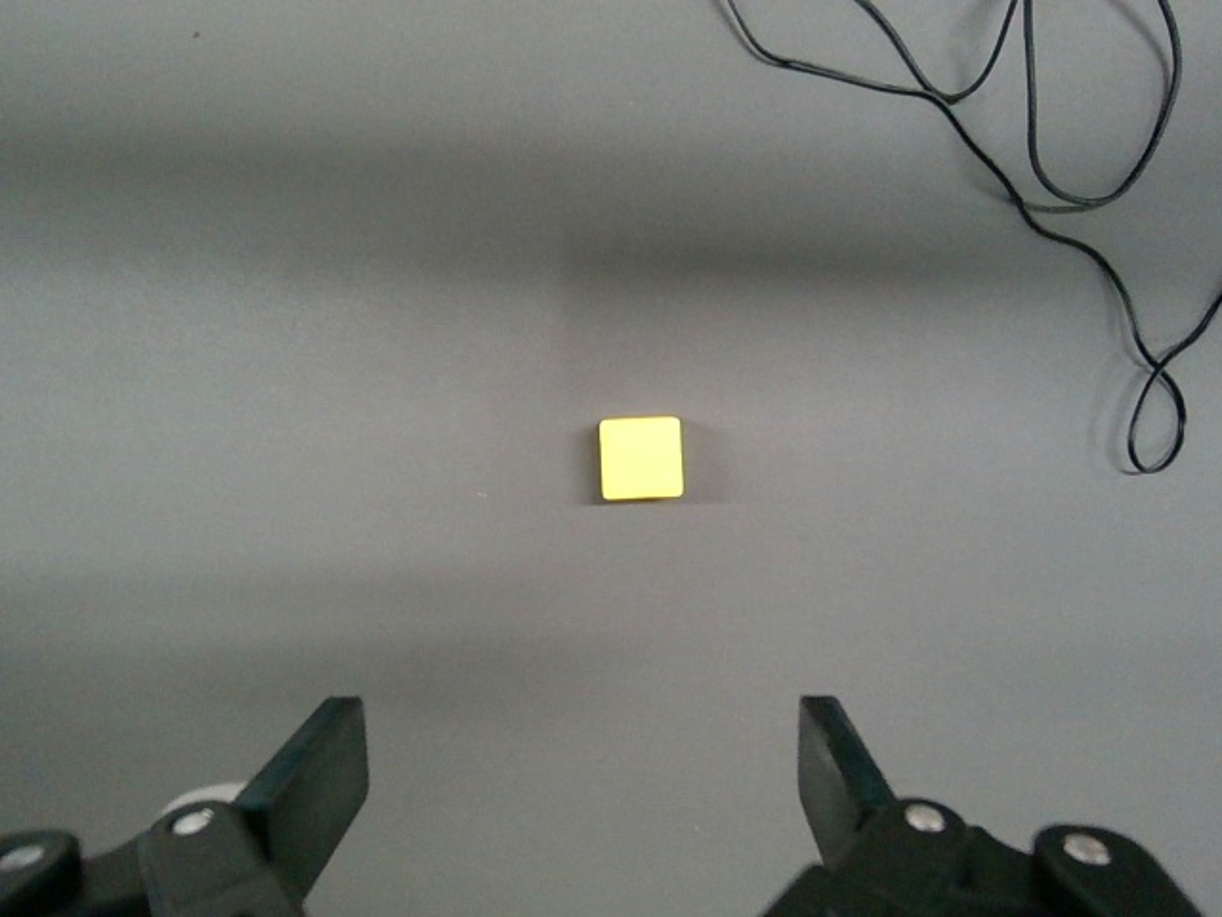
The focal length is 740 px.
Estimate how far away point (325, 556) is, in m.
0.524
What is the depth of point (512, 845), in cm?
53.8
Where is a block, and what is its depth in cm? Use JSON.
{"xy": [640, 461], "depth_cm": 46.4}
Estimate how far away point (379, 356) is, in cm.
51.4
